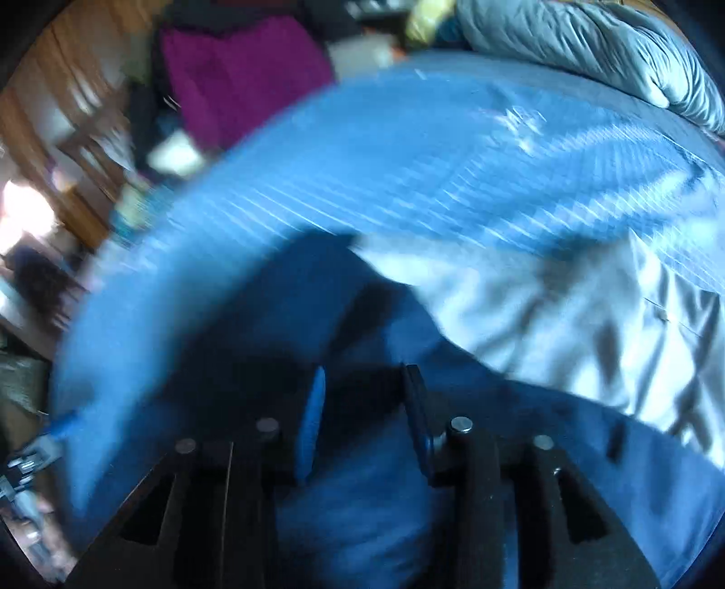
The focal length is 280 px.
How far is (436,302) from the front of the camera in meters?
0.146

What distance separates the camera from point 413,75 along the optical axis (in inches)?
18.49

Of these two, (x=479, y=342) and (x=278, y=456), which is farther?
(x=479, y=342)

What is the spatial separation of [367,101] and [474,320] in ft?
1.449

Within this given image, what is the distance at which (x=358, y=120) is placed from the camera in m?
0.335

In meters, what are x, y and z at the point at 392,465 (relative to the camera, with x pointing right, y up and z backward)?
(0.014, -0.069, -0.100)

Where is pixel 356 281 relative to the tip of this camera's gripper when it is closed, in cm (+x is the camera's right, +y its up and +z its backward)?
(-0.2, 4.8, -3.3)

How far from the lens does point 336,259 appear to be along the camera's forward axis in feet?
0.589

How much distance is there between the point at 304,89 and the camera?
581mm

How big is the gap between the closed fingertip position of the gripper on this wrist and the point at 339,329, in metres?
0.029

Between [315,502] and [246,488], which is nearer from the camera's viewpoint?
[246,488]

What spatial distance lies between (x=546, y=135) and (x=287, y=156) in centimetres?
33.0

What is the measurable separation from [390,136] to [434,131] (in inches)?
2.06

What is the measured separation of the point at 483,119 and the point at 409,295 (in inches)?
11.41

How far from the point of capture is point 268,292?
7.15 inches

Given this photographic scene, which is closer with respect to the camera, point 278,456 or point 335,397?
point 278,456

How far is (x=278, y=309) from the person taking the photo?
170 mm

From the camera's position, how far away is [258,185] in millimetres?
289

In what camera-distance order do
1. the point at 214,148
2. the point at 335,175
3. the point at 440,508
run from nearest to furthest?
1. the point at 440,508
2. the point at 335,175
3. the point at 214,148

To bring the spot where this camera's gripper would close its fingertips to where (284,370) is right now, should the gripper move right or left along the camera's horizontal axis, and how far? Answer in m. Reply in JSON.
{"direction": "left", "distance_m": 0.041}

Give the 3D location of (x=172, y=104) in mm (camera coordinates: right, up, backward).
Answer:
(-553, 585, -520)

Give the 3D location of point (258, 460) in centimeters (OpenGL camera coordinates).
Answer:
(-2.7, -4.3, -6.2)

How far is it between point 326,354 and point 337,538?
91mm

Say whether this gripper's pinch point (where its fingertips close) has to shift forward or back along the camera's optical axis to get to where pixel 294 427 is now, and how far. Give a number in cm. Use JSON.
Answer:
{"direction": "back", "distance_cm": 5.2}

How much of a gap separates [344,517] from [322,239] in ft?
0.574

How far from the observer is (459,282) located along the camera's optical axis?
15.0 centimetres

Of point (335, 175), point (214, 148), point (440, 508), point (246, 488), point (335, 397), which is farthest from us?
point (214, 148)
